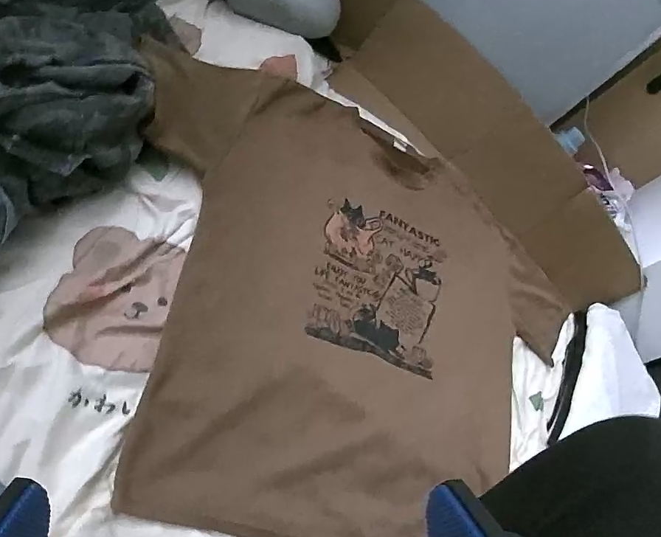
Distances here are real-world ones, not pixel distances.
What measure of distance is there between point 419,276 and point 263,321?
0.891 ft

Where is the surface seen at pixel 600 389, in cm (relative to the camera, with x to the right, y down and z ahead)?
(52.4, 19.3, 73.3)

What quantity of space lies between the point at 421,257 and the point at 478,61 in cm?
41.5

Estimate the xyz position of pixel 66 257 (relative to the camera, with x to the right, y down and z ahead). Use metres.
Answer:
(-0.266, -0.020, 0.411)

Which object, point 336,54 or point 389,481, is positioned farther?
point 336,54

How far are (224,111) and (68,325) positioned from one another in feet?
1.176

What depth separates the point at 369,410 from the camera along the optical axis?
51.6 cm

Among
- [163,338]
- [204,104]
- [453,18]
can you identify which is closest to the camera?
[163,338]

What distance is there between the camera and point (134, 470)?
356 millimetres

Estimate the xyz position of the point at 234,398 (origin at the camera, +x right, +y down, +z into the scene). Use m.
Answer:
(-0.096, 0.131, 0.439)

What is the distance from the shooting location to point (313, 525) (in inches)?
16.68

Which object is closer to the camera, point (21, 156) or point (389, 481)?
point (21, 156)

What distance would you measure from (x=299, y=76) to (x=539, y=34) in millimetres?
452

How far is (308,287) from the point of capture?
54.9 cm

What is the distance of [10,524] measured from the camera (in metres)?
0.065

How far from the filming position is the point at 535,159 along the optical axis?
0.787 metres

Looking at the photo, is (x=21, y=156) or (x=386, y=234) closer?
(x=21, y=156)

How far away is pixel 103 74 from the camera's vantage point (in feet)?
1.281

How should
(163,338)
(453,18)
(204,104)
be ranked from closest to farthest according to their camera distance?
(163,338) → (204,104) → (453,18)

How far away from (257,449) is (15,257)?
322 millimetres

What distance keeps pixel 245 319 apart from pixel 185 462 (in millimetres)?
168

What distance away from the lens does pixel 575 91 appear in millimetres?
714

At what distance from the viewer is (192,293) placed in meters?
0.469
